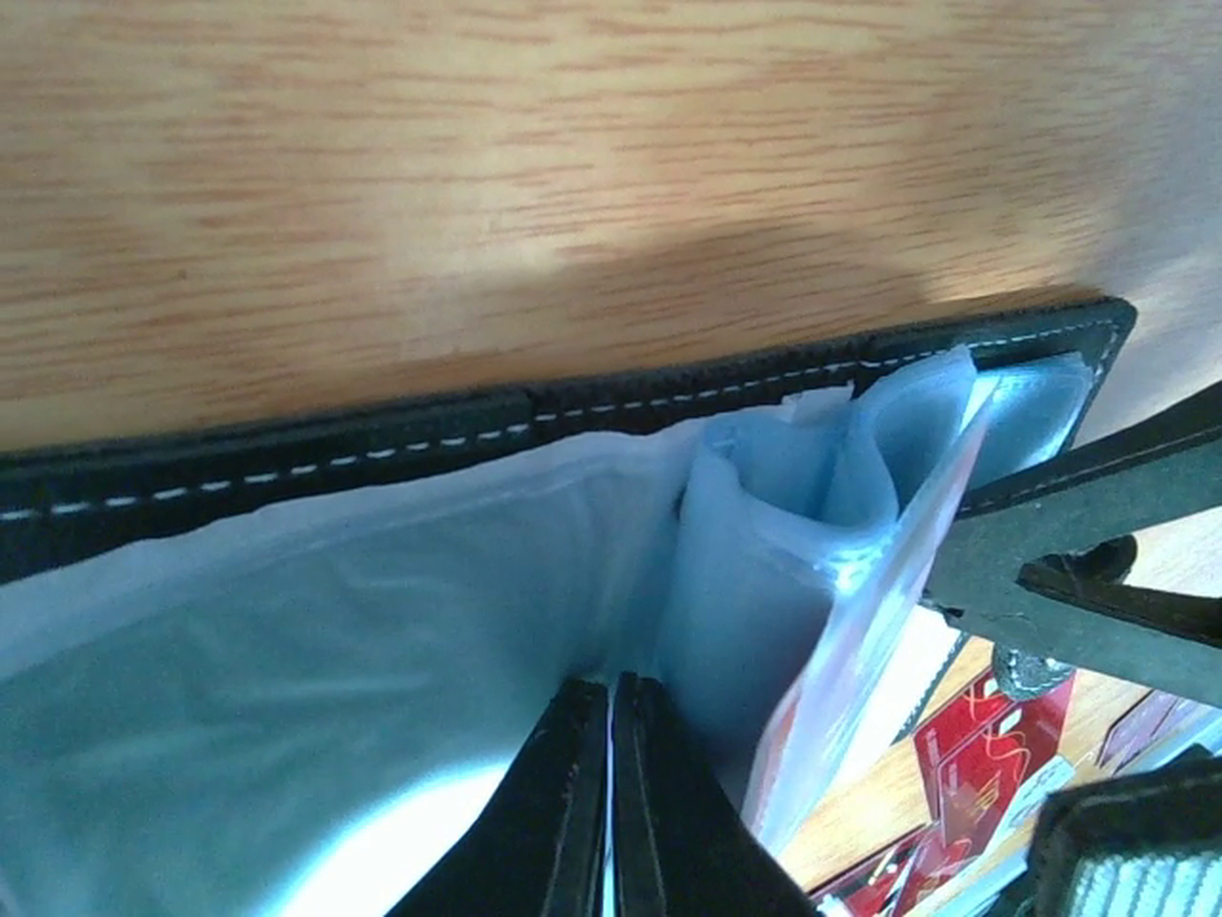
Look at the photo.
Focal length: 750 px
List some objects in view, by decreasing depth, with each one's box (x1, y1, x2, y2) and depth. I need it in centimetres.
- red card: [938, 728, 1035, 852], 23.5 cm
- red card: [915, 672, 1014, 820], 19.0 cm
- black wallet: [0, 300, 1134, 915], 6.3 cm

